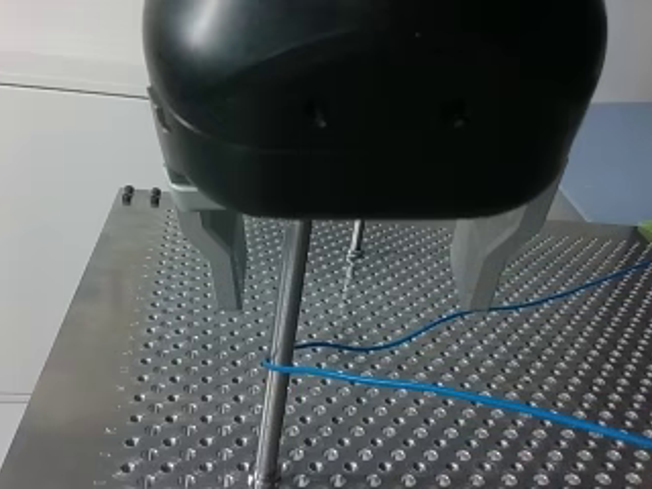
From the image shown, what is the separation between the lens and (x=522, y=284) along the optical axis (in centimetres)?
62.0

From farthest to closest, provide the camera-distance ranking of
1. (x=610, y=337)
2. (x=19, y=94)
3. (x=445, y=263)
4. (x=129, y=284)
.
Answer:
1. (x=19, y=94)
2. (x=445, y=263)
3. (x=610, y=337)
4. (x=129, y=284)

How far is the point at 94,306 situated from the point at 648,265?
0.60 m

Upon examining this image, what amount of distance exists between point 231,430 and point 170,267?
22.4 cm

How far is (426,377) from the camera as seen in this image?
0.44 meters

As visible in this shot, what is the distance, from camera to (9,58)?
118.7 centimetres

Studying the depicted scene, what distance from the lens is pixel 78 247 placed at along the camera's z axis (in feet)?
3.98

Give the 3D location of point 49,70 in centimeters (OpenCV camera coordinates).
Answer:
(-50.7, -32.0, 113.6)

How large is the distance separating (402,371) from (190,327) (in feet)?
0.52

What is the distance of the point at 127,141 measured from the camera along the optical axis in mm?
1143

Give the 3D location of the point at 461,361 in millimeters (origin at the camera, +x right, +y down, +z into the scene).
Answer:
(102, 89, 470)

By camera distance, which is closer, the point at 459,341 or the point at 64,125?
the point at 459,341

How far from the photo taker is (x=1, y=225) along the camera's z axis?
3.824 ft

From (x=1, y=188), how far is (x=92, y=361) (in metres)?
0.88

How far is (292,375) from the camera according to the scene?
0.42 meters

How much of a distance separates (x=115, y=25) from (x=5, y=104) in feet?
0.93

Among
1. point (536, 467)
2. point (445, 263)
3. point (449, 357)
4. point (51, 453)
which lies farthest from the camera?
point (445, 263)

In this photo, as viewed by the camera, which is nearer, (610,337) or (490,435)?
(490,435)

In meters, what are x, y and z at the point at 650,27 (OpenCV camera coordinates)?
(0.727, -0.486, 1.430)

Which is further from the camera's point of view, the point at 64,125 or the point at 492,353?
the point at 64,125

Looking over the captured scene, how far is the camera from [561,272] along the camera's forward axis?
2.187 ft

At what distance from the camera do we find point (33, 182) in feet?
3.75

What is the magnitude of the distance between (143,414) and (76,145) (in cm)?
89.1
